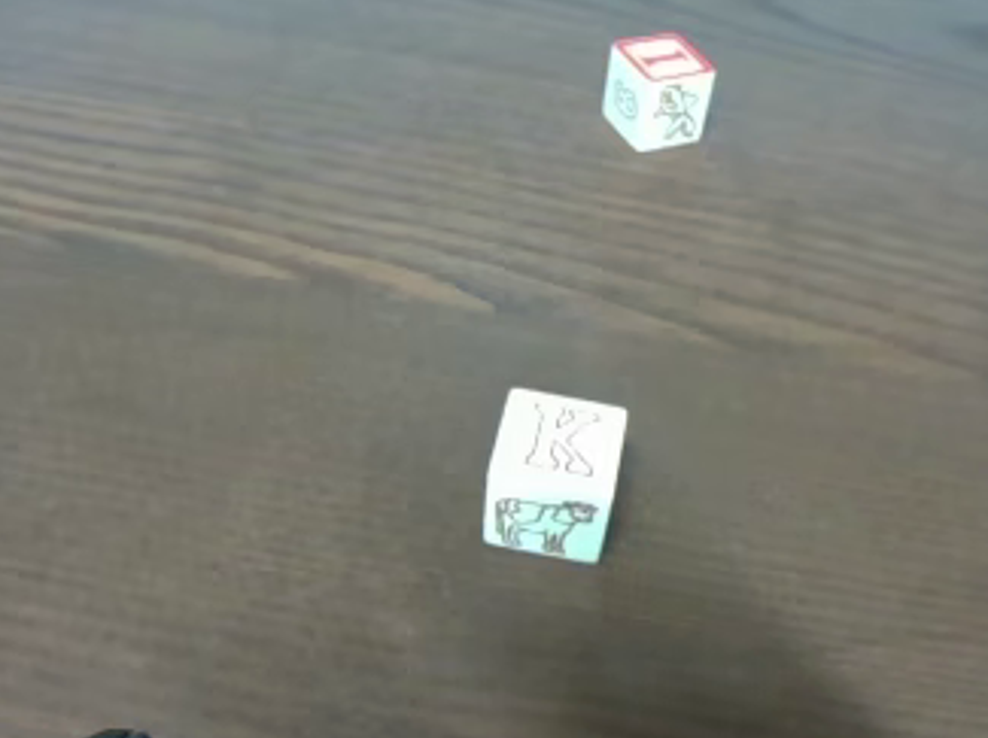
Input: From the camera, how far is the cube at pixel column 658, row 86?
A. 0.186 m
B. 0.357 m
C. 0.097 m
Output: B. 0.357 m
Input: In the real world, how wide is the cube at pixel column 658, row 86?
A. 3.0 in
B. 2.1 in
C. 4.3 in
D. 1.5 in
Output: D. 1.5 in
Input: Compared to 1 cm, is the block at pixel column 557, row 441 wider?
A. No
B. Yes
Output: B. Yes
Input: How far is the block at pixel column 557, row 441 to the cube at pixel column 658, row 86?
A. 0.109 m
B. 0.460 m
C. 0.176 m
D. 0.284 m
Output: C. 0.176 m
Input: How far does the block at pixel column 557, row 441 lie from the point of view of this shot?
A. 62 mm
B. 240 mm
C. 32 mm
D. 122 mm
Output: B. 240 mm
